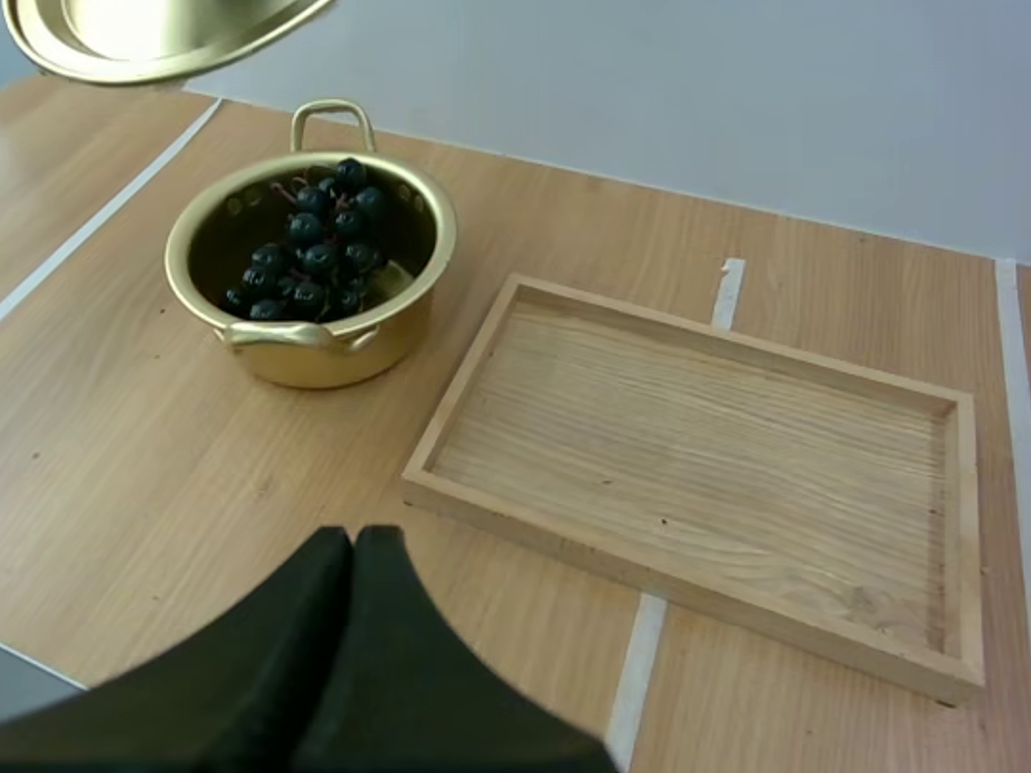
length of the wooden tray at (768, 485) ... 10.2 in.
